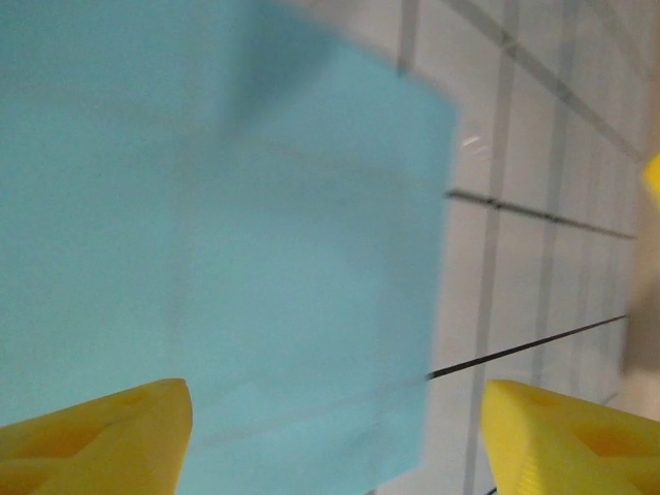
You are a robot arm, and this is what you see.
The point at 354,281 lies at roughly 17.6cm from the camera.
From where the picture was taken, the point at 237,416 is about 14.2cm away.
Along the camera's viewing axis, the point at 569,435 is 6.6cm out.
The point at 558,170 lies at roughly 32.9cm from the camera.
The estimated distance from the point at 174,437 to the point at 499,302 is 23.8cm.
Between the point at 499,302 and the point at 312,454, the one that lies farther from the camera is the point at 499,302.
